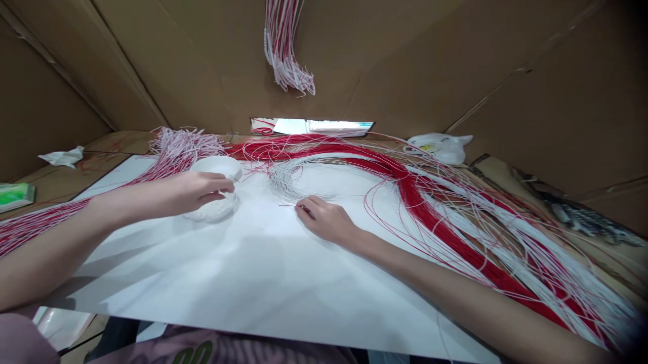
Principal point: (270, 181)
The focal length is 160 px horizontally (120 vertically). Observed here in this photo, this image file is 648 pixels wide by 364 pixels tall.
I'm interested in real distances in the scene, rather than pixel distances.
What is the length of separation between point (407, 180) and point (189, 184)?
47.8 centimetres

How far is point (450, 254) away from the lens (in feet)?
0.917

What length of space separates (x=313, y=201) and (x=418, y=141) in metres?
0.506

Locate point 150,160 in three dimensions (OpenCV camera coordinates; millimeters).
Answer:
(-347, -79, 463)

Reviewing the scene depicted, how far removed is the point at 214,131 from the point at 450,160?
742 mm

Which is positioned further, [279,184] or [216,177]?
[279,184]

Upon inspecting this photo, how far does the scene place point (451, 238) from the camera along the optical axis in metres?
0.302

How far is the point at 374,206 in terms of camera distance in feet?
1.151

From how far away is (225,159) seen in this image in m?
0.405

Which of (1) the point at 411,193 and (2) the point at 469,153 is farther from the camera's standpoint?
(2) the point at 469,153

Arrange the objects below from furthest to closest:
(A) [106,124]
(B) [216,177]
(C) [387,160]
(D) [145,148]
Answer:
(A) [106,124]
(D) [145,148]
(C) [387,160]
(B) [216,177]

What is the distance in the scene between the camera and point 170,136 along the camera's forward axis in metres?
0.427

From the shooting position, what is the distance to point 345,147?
509 millimetres

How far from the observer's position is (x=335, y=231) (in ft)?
0.877

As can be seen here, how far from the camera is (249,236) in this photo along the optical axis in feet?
0.976

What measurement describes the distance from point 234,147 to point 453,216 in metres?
0.571

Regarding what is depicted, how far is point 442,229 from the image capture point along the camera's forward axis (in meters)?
0.316

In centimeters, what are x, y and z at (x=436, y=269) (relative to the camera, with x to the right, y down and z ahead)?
(22.5, 15.7, 21.6)

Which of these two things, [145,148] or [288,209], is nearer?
[288,209]

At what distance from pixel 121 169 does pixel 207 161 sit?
250 millimetres

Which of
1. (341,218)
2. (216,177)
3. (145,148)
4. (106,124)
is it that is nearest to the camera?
(216,177)

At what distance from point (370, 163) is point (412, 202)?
6.61 inches

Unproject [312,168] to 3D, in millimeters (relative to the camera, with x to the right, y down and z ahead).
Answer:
(119, -46, 444)
